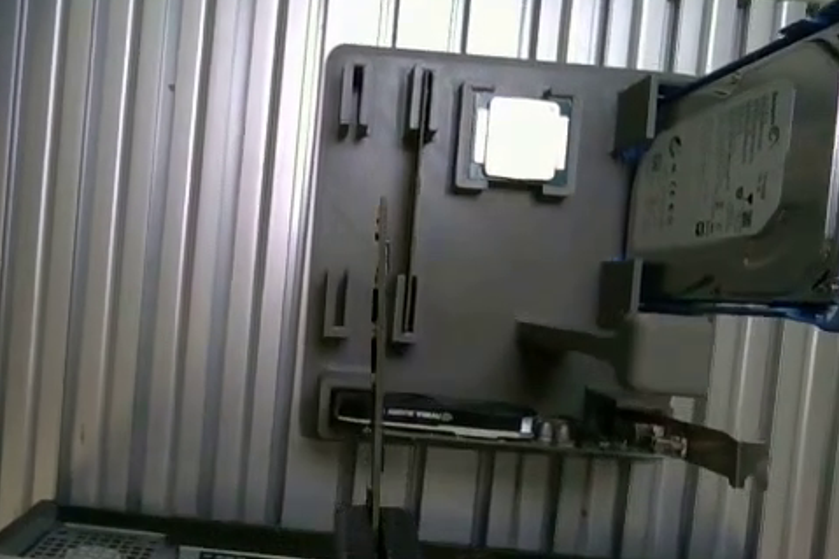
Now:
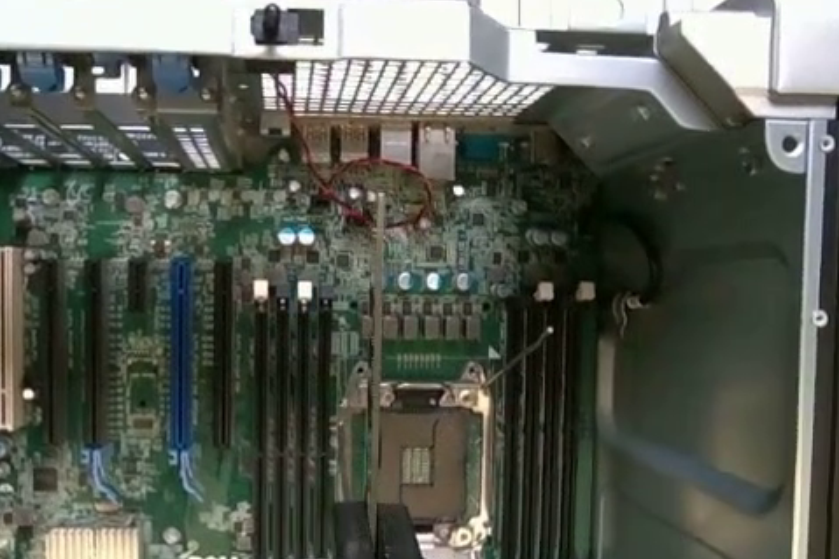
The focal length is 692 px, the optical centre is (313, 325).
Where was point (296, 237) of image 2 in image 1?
out of view
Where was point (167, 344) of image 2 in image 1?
out of view
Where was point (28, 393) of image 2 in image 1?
out of view
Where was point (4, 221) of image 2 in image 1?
out of view
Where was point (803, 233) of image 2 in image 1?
out of view
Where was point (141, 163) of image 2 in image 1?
out of view
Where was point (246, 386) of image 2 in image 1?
out of view
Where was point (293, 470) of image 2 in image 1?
out of view
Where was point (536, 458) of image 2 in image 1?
out of view
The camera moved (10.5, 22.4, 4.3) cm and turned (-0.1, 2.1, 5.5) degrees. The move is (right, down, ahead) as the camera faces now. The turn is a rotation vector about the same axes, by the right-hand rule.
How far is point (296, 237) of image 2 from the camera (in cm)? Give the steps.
Match in image 1: out of view, so can't triangulate
Estimated depth ≈ 33.7 cm
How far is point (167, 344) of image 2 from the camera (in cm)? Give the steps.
Match in image 1: out of view, so can't triangulate
Estimated depth ≈ 33.6 cm
